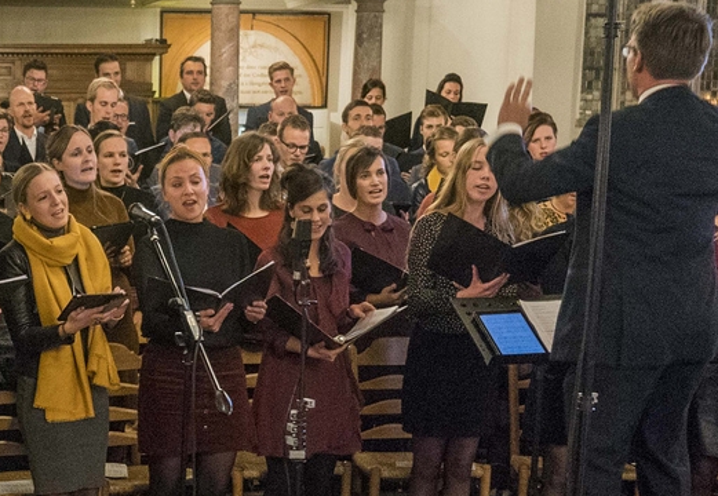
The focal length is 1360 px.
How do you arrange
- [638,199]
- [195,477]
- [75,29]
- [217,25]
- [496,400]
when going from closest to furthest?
[638,199], [195,477], [496,400], [217,25], [75,29]

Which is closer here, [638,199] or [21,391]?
[638,199]

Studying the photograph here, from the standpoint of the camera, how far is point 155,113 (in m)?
13.7

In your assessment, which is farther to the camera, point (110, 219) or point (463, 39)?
point (463, 39)

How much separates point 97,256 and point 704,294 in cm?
195

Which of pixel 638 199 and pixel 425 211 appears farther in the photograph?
pixel 425 211

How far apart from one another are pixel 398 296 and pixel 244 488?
3.36ft

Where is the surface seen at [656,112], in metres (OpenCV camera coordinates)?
(0.70, -0.32, 3.21)

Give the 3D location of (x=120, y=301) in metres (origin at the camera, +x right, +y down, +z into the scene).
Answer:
(-0.68, 0.15, 3.92)

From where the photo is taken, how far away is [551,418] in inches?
174

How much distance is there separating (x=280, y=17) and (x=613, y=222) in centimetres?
1112

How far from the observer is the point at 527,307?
378cm

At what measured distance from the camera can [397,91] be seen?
13.2m

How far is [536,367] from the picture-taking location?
4.36m

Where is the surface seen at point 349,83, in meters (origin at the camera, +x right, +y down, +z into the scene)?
(-0.10, -1.69, 14.11)

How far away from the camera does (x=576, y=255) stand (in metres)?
3.30

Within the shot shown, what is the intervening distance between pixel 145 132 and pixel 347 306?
5560mm

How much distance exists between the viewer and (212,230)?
4419 mm

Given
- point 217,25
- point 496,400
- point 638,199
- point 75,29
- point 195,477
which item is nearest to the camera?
point 638,199

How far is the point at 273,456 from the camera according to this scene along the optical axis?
4.44 metres

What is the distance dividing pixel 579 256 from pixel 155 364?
5.21ft

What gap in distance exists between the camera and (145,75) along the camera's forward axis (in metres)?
13.7

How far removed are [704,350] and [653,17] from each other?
814mm
